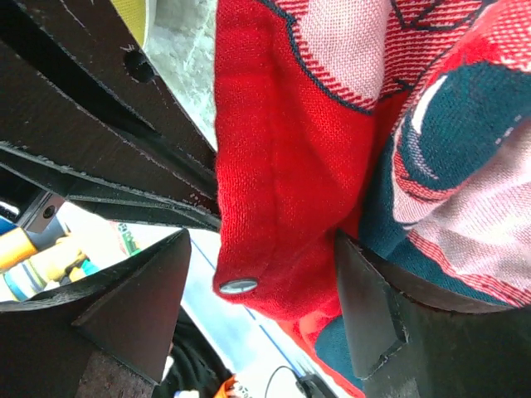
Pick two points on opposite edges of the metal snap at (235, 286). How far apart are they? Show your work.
Physical size ≈ 1.4 cm
Edge pixels: (219, 289), (256, 283)
Size in pixels = sqrt((256 - 219)^2 + (289 - 283)^2) = 37 px
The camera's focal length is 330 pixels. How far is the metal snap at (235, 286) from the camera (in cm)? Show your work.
Depth = focal length * physical size / size in pixels = 330 * 1.4 / 37 = 12.5 cm
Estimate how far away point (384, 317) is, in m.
0.08
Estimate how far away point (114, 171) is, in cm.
9.1
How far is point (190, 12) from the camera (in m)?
0.20
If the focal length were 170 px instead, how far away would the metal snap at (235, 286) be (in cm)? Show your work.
Depth = focal length * physical size / size in pixels = 170 * 1.4 / 37 = 6.4 cm
